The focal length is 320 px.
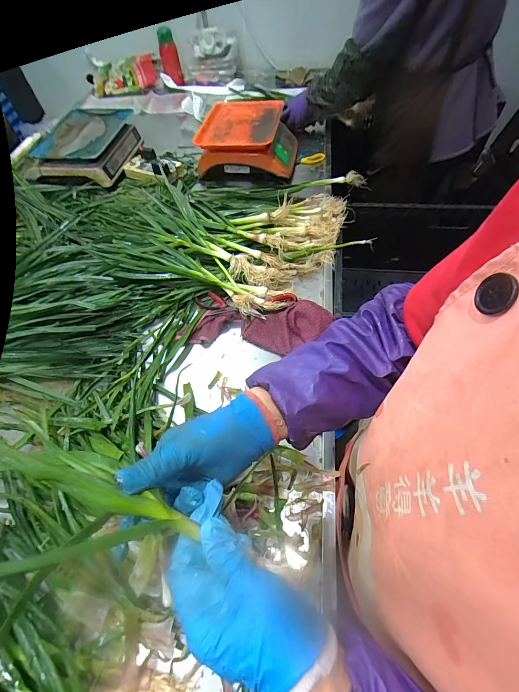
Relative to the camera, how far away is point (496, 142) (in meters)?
1.550

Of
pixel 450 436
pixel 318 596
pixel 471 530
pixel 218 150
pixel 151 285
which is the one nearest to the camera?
pixel 471 530

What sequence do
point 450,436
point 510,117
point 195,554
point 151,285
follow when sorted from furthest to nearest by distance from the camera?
1. point 510,117
2. point 151,285
3. point 195,554
4. point 450,436

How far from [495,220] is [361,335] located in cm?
16.1

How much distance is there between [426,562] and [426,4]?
109.3 cm

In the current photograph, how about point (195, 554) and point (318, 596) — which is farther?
point (318, 596)

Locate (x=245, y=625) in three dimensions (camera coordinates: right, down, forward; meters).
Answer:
(-0.009, 0.187, 0.214)

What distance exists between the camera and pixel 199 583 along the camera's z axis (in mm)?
237

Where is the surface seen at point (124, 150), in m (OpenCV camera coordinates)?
(-0.431, -0.626, 1.026)

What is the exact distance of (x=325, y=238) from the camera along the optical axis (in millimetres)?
771

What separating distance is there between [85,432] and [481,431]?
0.538 meters

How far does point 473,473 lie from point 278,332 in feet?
1.600

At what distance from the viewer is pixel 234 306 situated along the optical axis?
26.78 inches

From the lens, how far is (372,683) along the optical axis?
7.91 inches

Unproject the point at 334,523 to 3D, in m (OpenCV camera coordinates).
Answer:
(0.106, 0.249, 0.449)

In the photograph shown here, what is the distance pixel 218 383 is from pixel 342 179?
70.4 cm

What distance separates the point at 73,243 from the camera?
2.719 feet

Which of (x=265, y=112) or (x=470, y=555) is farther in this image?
(x=265, y=112)

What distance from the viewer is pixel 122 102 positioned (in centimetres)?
136.1

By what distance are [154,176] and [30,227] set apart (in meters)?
0.377

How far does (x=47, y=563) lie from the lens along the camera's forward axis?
0.663ft

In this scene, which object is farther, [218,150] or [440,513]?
[218,150]

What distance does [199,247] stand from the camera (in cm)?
72.4
